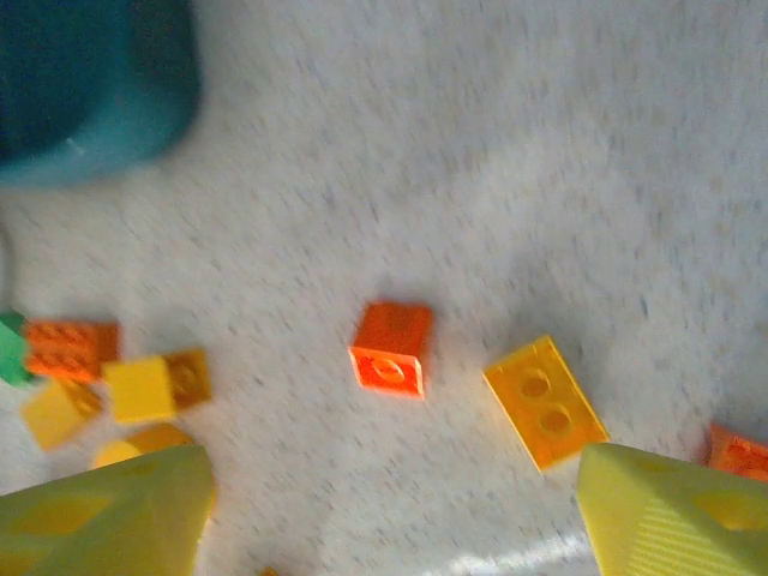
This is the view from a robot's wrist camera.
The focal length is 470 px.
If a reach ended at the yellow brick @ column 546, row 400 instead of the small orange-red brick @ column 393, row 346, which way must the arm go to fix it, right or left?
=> left
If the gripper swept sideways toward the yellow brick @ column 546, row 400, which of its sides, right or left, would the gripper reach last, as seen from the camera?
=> right
